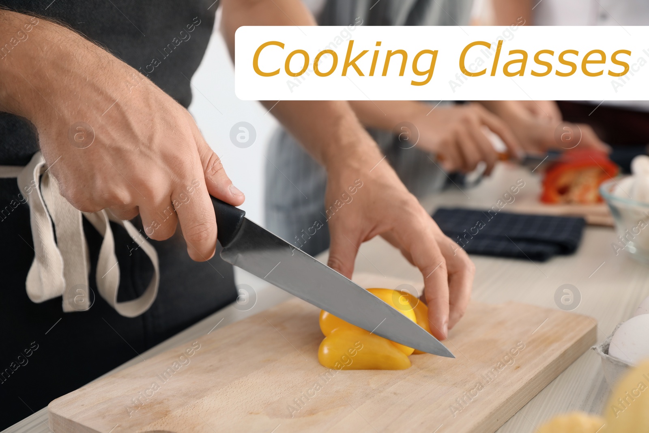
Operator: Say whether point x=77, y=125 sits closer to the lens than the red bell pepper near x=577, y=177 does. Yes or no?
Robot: yes
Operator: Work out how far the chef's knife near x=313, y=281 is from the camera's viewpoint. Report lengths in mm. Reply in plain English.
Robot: Its depth is about 559 mm.
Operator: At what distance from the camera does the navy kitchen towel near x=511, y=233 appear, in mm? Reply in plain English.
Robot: Estimated at 849 mm.
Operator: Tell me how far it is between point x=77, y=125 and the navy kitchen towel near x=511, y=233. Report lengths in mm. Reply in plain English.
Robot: That's roughly 525 mm.
